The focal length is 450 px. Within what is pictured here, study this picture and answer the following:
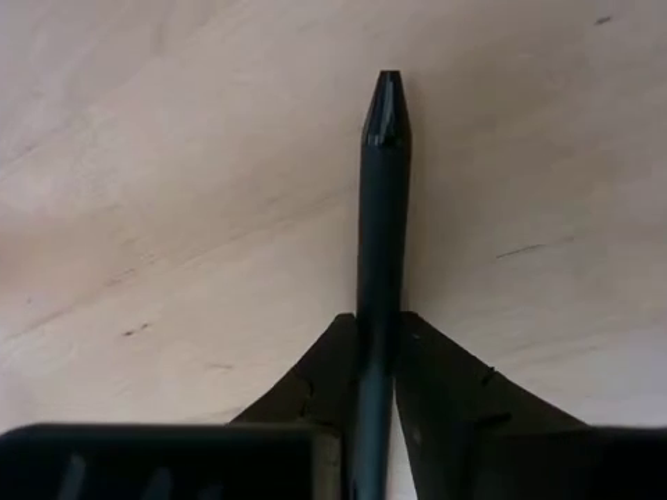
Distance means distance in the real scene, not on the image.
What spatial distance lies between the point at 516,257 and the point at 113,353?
0.13 meters

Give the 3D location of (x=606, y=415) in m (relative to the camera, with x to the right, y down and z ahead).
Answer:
(0.064, 0.039, 0.106)

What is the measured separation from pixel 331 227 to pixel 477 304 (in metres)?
0.04

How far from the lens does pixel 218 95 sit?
0.343 ft

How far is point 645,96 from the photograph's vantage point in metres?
0.08

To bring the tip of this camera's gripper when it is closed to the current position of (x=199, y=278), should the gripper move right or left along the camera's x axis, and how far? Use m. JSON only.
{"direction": "left", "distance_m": 0.045}

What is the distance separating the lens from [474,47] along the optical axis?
87mm

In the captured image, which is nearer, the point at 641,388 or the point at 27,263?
the point at 641,388

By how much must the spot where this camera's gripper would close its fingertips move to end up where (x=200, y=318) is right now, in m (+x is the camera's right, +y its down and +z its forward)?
(-0.046, 0.000, 0.020)

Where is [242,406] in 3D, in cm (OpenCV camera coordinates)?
(-2.8, 4.8, 13.7)

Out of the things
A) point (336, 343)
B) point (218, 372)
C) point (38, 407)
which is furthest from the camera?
point (38, 407)

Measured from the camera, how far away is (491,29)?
0.09 meters

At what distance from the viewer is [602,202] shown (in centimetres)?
9.0

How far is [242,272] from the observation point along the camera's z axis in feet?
0.39

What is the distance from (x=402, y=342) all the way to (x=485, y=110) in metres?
0.05

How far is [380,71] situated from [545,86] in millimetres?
32

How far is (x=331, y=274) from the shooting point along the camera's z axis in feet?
0.37

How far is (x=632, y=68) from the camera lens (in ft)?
0.27

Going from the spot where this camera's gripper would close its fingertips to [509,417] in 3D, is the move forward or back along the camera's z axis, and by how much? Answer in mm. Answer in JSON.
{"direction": "back", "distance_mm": 51}

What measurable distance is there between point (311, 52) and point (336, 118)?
0.01 metres

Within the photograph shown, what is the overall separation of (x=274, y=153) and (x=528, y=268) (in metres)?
0.06

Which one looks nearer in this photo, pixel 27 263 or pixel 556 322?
pixel 556 322

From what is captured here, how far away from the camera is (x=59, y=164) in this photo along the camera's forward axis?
12.5 centimetres

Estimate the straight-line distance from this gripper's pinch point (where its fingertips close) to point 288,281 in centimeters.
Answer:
2.4

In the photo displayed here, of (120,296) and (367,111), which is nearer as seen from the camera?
(367,111)

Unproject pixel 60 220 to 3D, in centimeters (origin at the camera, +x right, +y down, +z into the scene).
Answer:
(-8.2, -0.9, 13.1)

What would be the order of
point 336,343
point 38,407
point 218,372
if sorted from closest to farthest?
1. point 336,343
2. point 218,372
3. point 38,407
